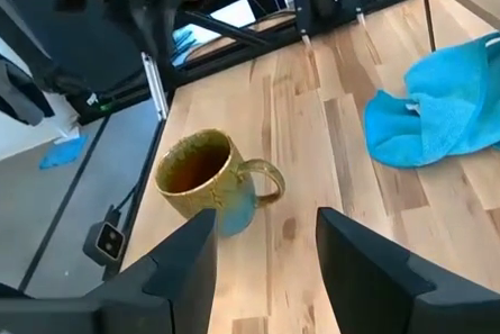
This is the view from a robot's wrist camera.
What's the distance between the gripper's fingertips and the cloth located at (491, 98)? 415 mm
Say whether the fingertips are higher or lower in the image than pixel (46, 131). Lower
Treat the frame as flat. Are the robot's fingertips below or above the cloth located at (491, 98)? Below
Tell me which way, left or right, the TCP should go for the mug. Left
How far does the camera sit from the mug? 471 mm
